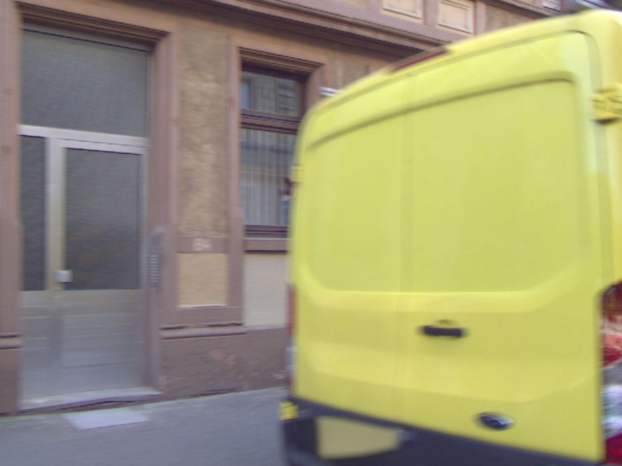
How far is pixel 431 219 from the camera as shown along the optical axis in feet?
10.3

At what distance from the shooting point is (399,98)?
332 cm

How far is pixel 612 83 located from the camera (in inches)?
107

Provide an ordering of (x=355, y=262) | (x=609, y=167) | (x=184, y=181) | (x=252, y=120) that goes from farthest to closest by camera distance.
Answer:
(x=252, y=120) → (x=184, y=181) → (x=355, y=262) → (x=609, y=167)

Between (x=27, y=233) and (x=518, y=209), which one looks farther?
(x=27, y=233)

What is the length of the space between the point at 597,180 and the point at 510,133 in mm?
369

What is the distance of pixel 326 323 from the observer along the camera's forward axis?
11.6 ft

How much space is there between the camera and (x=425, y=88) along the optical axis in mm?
3191

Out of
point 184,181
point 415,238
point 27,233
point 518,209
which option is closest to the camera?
point 518,209

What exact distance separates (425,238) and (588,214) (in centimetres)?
68

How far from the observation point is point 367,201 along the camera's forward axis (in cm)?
339

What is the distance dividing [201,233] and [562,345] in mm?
4660

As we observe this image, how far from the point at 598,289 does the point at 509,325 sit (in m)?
0.33

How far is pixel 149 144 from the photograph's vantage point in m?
6.53

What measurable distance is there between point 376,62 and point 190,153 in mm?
3591

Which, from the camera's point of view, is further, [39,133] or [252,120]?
[252,120]

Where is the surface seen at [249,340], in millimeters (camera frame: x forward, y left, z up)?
(7106, 650, -1086)

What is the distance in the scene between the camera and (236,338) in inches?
275

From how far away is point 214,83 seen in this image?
6.95 metres

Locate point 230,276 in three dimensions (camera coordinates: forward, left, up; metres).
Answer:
(7.01, 0.85, -0.44)

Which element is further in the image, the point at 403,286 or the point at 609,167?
the point at 403,286

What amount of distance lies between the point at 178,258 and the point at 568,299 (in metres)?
4.56

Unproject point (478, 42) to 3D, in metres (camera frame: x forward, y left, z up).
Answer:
(3.06, -0.69, 0.78)
